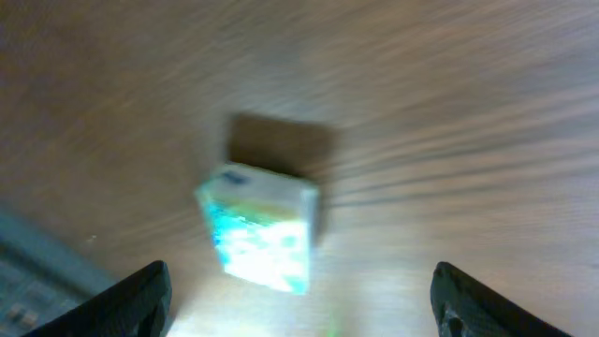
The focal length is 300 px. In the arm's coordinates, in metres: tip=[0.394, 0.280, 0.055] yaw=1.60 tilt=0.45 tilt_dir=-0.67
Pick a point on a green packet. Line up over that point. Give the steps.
Green packet: at (256, 201)
Going straight down, the gripper lands at: (337, 154)
Gap right in the image ≈ -0.030 m
Gap up in the image ≈ -0.015 m
Image right, in the arm's axes = (cos(yaw), sin(yaw)) = (cos(1.60), sin(1.60)) = (-0.029, 1.000)
Image up, in the arm's axes = (-sin(yaw), cos(yaw)) = (-1.000, -0.029)
Move = gap right * image right + gap up * image up = -0.030 * (-0.029, 1.000) + (-0.015) * (-1.000, -0.029) = (0.016, -0.030) m
Goal = tip + move = (0.394, 0.280) + (0.016, -0.030) = (0.410, 0.250) m
Length of the move = sqrt(0.016^2 + (-0.030)^2) = 0.034 m
Lined up before moving (within 0.02 m)? 0.034 >= 0.02, so no
